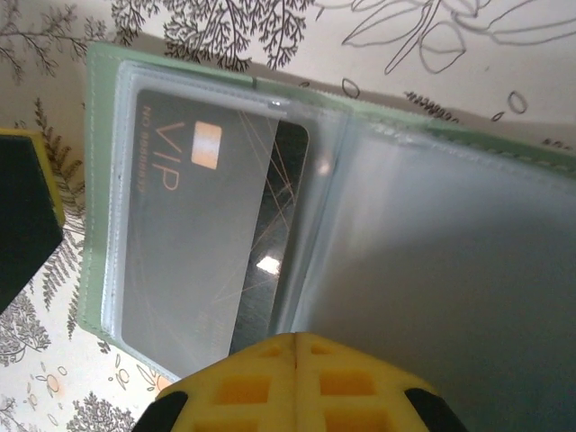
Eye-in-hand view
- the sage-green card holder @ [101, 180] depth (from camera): 127mm.
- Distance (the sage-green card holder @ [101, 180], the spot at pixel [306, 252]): 84mm.
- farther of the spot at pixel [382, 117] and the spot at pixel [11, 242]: The spot at pixel [11, 242].
